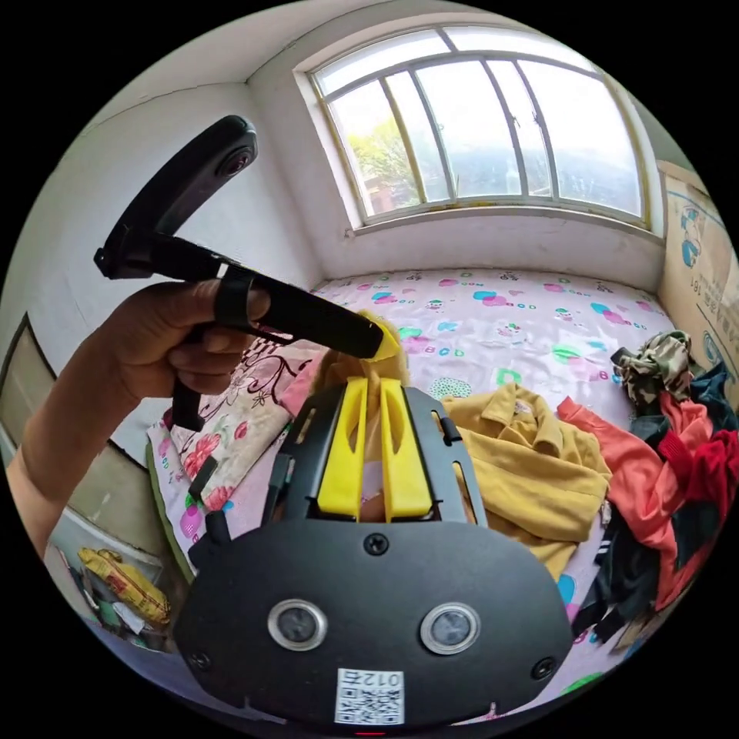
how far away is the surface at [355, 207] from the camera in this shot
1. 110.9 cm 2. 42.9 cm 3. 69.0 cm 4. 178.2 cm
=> 4
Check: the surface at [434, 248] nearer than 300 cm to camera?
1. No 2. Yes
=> 2
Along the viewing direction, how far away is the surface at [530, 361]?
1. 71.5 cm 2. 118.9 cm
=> 1
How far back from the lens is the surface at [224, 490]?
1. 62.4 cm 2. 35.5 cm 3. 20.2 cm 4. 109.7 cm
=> 1
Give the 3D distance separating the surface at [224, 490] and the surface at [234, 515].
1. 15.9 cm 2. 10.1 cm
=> 2
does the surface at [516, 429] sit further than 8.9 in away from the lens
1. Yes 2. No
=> 1
